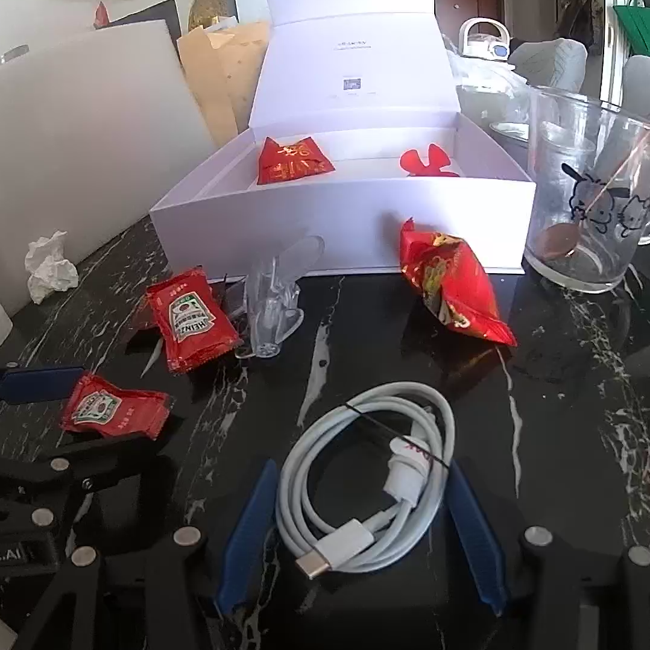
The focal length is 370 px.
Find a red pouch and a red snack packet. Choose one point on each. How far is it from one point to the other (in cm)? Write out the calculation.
Red pouch: pixel (199, 333), depth ~ 16.5 cm
Red snack packet: pixel (474, 311), depth ~ 15.0 cm
Gap across the image ~ 12.5 cm
Depth gap = 16.5 - 15.0 = 1.5 cm
Total distance = sqrt(gap across the image**2 + depth gap**2) = sqrt(12.5**2 + 1.5**2) = 12.6 cm
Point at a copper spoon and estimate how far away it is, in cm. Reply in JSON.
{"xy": [558, 240], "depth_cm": 17.6}
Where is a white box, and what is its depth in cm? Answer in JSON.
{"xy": [357, 74], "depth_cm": 31.9}
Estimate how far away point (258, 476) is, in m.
0.100
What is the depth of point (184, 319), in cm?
17.1
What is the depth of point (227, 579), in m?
0.065
